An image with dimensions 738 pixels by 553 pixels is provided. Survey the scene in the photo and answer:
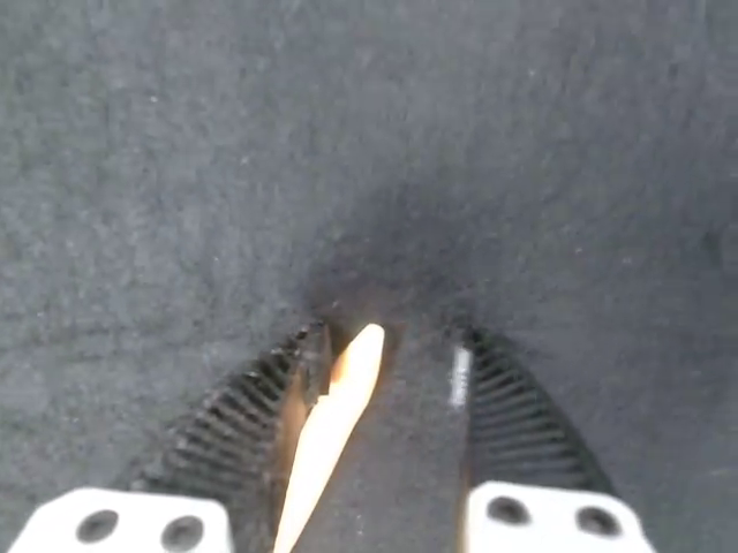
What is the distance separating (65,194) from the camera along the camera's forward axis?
0.104m

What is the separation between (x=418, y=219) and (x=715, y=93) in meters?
0.059

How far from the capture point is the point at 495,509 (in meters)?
0.078

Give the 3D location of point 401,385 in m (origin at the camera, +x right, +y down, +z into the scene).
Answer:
(0.005, 0.026, 0.124)

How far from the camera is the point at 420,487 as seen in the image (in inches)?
5.56

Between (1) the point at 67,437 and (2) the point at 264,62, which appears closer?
(2) the point at 264,62

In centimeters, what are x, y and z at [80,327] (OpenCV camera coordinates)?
(-6.9, 1.2, 12.0)

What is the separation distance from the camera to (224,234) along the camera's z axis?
0.354ft

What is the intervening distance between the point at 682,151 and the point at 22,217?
0.434ft

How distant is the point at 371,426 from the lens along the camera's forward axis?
131mm

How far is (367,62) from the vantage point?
94 millimetres

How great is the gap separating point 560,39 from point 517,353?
6.7 cm

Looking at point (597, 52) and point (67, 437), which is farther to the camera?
point (67, 437)

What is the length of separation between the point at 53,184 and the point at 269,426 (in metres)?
0.064

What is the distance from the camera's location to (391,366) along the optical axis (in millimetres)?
122

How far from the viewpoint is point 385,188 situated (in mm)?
104

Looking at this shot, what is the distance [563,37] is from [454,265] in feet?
0.157

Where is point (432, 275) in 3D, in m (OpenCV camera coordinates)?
(0.012, 0.000, 0.114)

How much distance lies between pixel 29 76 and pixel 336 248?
64 millimetres

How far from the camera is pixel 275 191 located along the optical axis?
10.4cm
